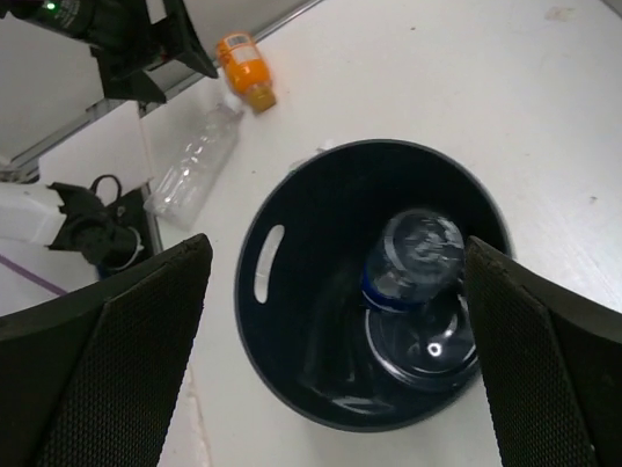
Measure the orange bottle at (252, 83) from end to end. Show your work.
Physical span ~ 12.8 cm
Edges: (230, 35), (264, 110)
Span in the image = sqrt((264 - 230)**2 + (110 - 35)**2) = 82 px
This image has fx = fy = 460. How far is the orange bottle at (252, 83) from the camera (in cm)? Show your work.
Distance = focal length * physical span / span in the image = 460 * 12.8 / 82 = 71.8 cm
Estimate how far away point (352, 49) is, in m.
0.694
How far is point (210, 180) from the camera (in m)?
0.691
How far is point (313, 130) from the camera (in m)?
0.661
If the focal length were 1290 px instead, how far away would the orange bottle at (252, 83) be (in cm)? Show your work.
Distance = focal length * physical span / span in the image = 1290 * 12.8 / 82 = 201.4 cm
